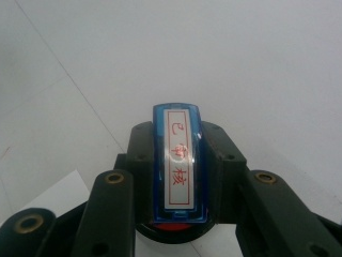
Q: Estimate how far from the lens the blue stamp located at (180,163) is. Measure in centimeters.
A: 8.4
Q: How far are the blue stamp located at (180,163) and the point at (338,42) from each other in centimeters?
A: 20.6
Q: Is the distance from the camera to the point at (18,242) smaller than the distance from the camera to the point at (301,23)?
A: Yes
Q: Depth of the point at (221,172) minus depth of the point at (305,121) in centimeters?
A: -10.2
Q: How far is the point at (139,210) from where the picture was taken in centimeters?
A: 7.6
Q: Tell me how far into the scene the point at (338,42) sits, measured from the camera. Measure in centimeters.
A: 20.9
